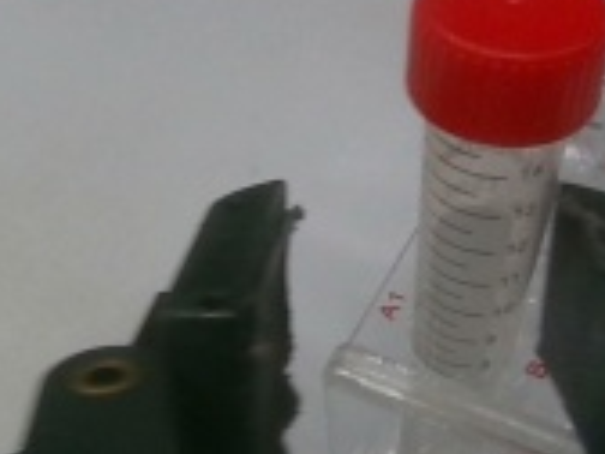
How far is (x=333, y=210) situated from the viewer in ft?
0.77

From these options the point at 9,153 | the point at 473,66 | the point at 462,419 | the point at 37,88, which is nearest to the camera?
the point at 473,66

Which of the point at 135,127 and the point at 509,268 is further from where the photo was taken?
the point at 135,127

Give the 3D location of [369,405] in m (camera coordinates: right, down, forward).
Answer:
(0.010, 0.027, 0.118)

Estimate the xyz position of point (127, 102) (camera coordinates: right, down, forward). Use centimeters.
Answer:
(-6.1, -4.4, 28.0)

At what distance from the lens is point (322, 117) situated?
0.27m

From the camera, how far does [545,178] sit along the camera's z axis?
76 mm

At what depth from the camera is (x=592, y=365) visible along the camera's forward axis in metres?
0.08

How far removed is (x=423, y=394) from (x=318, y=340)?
9.1 centimetres

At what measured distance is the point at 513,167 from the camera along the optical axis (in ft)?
0.24

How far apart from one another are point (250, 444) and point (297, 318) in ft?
0.44

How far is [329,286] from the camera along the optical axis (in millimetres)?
216

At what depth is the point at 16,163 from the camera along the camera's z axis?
0.853ft

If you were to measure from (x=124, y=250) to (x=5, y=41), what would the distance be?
0.13 meters

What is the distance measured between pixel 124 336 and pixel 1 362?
0.104ft

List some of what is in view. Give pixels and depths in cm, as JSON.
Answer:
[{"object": "red-capped tube", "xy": [505, 59], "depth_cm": 7.0}]

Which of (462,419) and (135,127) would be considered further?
(135,127)

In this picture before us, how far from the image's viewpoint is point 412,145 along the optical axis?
25.4cm
